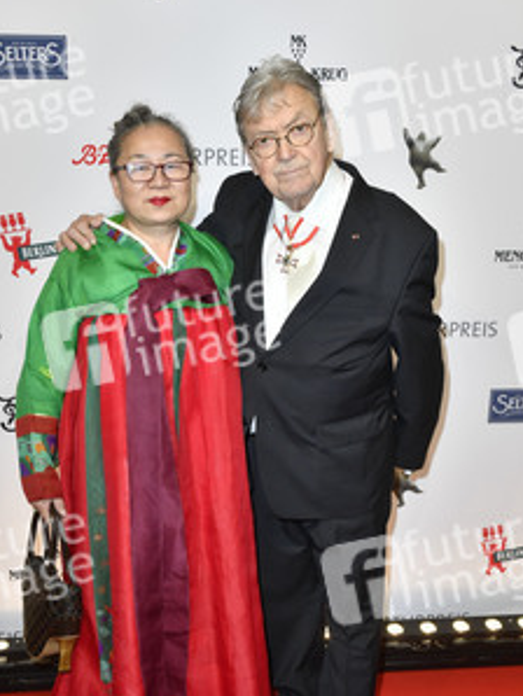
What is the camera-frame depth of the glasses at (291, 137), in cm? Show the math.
Edges: (247, 152), (316, 130)
Actual size parallel to the image plane ≈ 14.5 cm
Size in the image = √((316 − 247)² + (152 − 130)²) = 72 px
Focal length ≈ 830 px
Depth = focal length × actual size / size in the image = 830 × 14.5 / 72 = 167.2 cm
